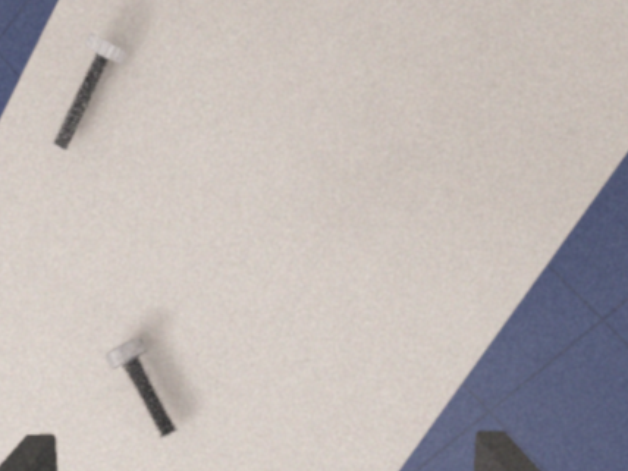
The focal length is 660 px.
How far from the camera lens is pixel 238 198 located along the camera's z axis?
0.303m

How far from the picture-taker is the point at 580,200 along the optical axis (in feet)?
0.889

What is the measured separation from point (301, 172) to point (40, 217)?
0.455ft

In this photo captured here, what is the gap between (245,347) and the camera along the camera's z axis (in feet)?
0.995

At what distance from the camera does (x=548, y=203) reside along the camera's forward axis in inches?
10.78

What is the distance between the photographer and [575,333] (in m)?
0.272

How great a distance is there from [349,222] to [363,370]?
2.59 inches

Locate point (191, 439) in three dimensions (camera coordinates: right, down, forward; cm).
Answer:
(-5.9, 9.8, 31.0)

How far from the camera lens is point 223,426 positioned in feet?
1.005

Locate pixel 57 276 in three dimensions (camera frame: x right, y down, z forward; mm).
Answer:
(-130, 21, 326)

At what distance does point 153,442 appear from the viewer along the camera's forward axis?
0.315 meters

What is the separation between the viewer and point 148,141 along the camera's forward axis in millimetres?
313

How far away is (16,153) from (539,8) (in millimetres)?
253
